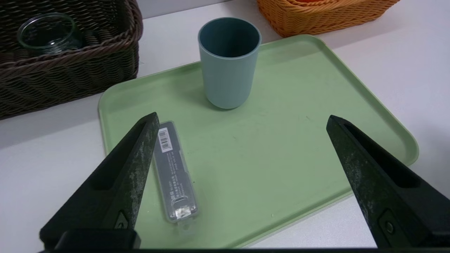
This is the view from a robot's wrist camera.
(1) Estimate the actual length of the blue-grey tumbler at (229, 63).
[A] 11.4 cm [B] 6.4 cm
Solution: A
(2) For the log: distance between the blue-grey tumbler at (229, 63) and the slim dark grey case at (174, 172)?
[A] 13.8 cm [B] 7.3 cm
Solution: A
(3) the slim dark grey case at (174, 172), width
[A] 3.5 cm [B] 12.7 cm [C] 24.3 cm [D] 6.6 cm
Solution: A
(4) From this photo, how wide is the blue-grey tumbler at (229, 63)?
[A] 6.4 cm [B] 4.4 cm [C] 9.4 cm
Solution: A
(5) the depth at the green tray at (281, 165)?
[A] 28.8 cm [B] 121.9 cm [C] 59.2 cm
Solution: A
